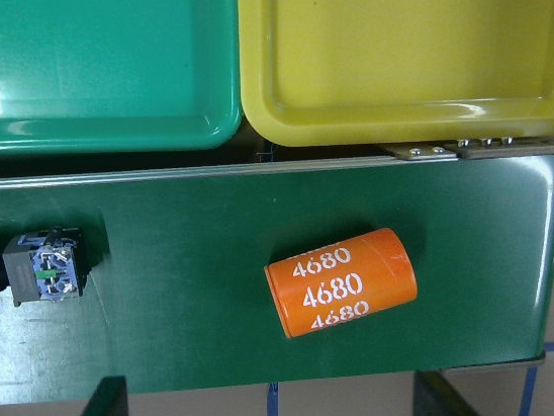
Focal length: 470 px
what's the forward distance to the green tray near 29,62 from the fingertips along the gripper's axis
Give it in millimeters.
~173 millimeters

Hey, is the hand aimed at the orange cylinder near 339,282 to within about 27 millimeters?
No

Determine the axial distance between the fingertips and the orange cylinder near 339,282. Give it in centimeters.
~11.1 centimeters

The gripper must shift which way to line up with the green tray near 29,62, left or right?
Left

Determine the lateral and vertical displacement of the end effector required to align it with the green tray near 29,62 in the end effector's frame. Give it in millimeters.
149 millimeters left; 142 millimeters up

